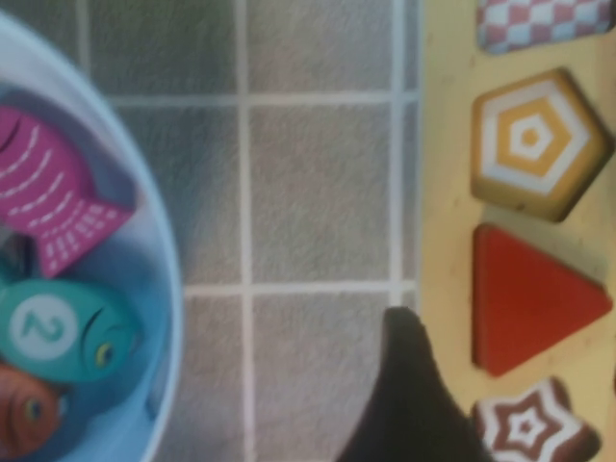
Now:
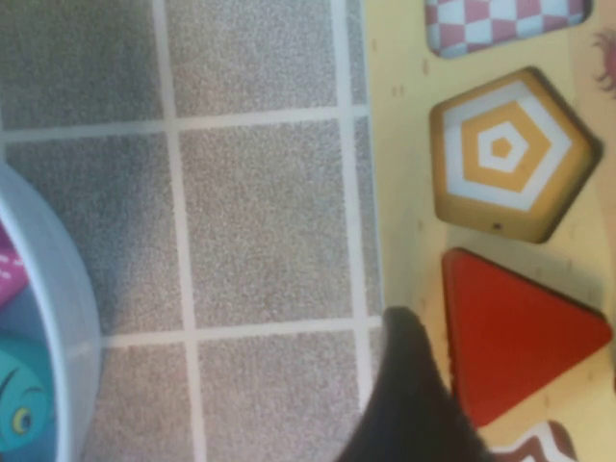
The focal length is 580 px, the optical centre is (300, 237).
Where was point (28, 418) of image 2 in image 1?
[110, 352]
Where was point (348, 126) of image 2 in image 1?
[399, 110]
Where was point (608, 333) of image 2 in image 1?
[608, 305]
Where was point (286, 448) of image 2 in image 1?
[325, 389]
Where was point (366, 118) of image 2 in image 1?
[415, 104]
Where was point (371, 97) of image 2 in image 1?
[422, 86]
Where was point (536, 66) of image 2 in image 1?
[566, 68]
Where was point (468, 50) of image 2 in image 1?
[509, 49]
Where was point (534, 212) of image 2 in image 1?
[553, 195]
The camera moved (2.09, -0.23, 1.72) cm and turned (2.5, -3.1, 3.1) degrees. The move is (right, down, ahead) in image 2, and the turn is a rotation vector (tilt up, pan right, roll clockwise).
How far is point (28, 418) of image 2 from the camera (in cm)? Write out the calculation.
In image 1: (110, 352)
Lens distortion: small
With the camera's turn undone = (110, 352) rotated by (-2.5, 3.1, -3.1) degrees = (150, 386)
Parallax in x = 150 - 28 = 122 px
Pixels from centre = 150 - 300 = -150 px
Depth = (focal length · move right - pixels from centre · move ahead) / parallax = (580 · 2.09 - (-150) · 1.72) / 122 = (1212.2 - (-258)) / 122 = 1470.2 / 122 = 12.1 cm
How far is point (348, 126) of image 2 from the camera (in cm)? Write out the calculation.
In image 1: (399, 110)
Lens distortion: small
With the camera's turn undone = (399, 110) rotated by (-2.5, 3.1, -3.1) degrees = (424, 129)
Parallax in x = 424 - 348 = 76 px
Pixels from centre = 424 - 300 = 124 px
Depth = (focal length · move right - pixels from centre · move ahead) / parallax = (580 · 2.09 - 124 · 1.72) / 76 = (1212.2 - 213.28) / 76 = 998.92 / 76 = 13.1 cm
